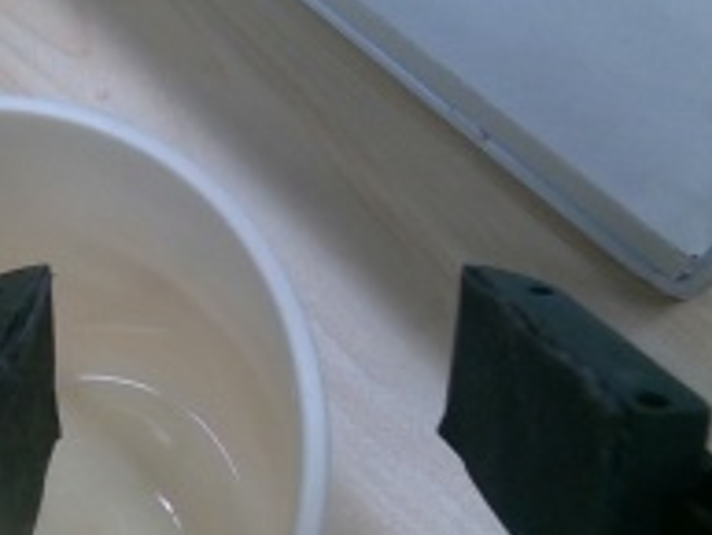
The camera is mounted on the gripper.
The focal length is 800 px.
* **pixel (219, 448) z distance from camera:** 16 centimetres
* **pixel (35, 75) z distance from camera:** 20 centimetres
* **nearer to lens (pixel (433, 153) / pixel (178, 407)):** pixel (178, 407)
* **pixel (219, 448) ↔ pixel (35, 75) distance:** 11 centimetres
